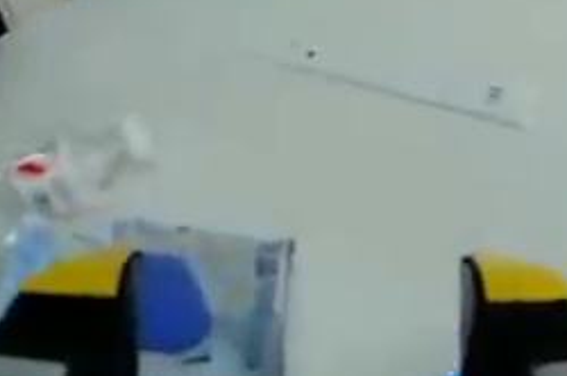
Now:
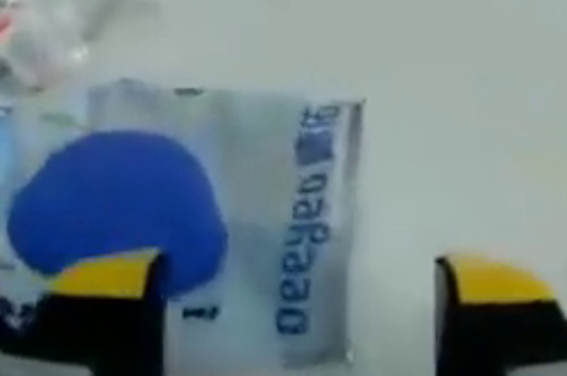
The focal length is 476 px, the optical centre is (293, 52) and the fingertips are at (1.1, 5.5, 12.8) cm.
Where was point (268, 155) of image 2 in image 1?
[238, 271]
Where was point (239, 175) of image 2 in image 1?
[219, 282]
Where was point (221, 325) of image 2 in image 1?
[209, 369]
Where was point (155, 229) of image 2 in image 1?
[162, 312]
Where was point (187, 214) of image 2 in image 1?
[185, 303]
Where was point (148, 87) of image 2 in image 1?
[154, 223]
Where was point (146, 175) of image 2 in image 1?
[156, 279]
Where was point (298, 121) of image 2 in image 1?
[256, 250]
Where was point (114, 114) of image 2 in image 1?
[131, 239]
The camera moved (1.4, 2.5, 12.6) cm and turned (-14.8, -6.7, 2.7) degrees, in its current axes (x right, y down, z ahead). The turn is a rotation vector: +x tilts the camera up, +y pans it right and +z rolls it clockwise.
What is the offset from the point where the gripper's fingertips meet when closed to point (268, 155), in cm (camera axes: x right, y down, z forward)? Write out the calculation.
Same point in image 1: (238, 271)
Lens distortion: too large to triangulate
Estimated depth ≈ 18.1 cm
Right of the camera = (x - centre x) × depth / focal length = (268 - 293) × 18.1 / 476 = -1.0 cm
Down from the camera = (y - centre y) × depth / focal length = (155 - 52) × 18.1 / 476 = 3.9 cm
From the fingertips = (right, down, depth) - fingertips = (-1.0, 3.9, 18.1) - (1.1, 5.5, 12.8) = (-2.1, -1.6, 5.3) cm
If I closed now, would that point be between the fingertips? no
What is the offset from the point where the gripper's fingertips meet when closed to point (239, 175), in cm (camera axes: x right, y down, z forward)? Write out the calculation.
Same point in image 1: (219, 282)
Lens distortion: too large to triangulate
Estimated depth ≈ 18.0 cm
Right of the camera ≈ -2.1 cm
Down from the camera ≈ 4.8 cm
From the fingertips = (right, down, depth) - fingertips = (-2.1, 4.8, 18.0) - (1.1, 5.5, 12.8) = (-3.2, -0.7, 5.2) cm
If I closed now, would that point be between the fingertips? no
